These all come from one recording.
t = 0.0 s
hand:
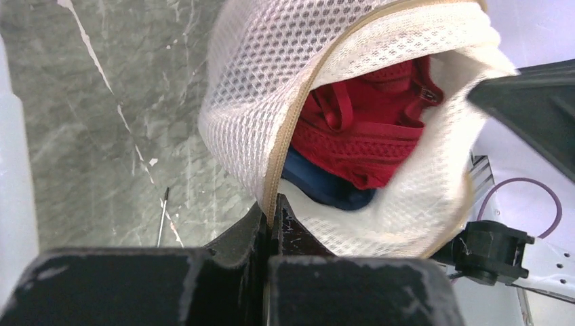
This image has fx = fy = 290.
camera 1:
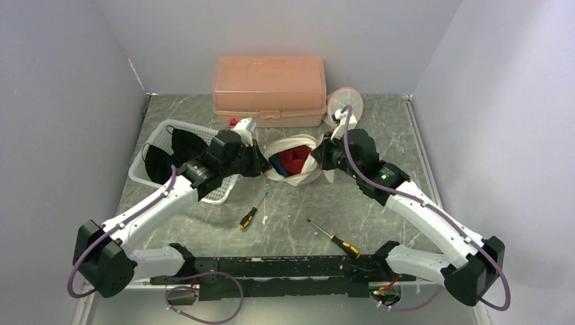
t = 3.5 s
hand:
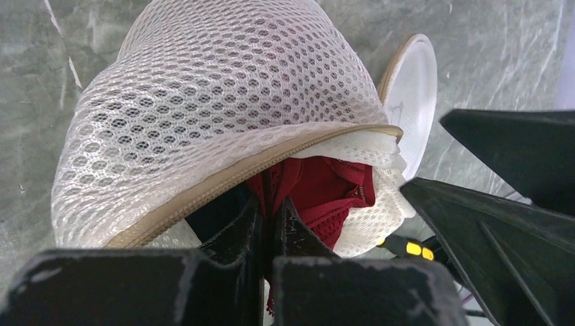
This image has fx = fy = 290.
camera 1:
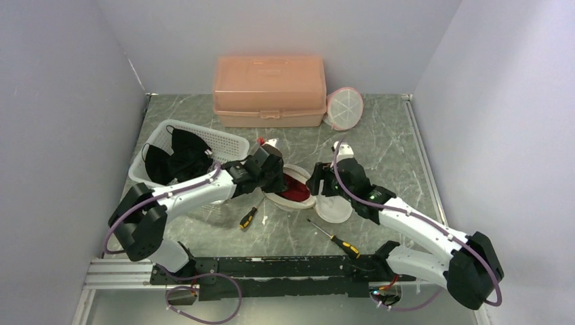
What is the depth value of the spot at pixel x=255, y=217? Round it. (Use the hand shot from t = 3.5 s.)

4 inches

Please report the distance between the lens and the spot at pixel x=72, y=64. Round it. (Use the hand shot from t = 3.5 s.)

7 inches

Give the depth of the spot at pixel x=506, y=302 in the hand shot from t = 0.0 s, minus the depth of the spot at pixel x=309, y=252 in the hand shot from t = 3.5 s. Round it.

25 inches

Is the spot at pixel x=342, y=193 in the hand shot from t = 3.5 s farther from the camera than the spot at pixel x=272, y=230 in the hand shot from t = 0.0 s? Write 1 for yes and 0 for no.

1

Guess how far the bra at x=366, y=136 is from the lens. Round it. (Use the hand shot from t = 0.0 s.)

7 inches

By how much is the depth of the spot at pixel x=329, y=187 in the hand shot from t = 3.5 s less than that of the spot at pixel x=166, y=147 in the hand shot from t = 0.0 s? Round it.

5 inches

